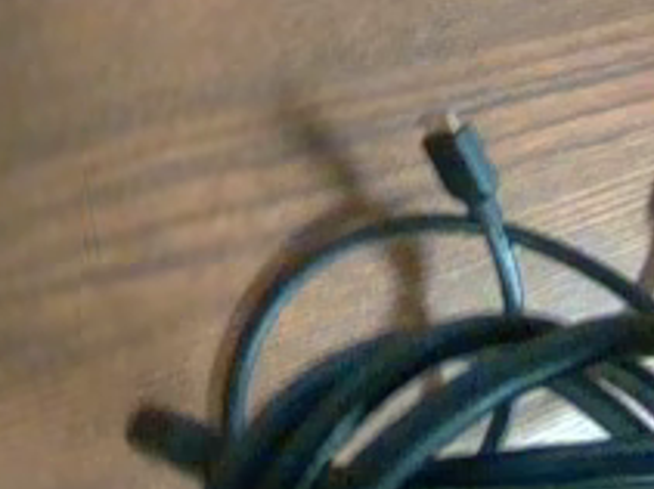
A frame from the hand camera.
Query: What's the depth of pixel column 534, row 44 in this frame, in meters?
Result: 0.320m
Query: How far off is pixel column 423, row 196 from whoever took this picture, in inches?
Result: 11.7in
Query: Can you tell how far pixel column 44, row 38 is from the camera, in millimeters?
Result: 260mm
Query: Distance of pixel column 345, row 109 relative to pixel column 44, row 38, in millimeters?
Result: 86mm
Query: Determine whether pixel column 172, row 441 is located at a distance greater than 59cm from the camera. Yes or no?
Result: no
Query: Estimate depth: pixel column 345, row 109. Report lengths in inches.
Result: 11.4in
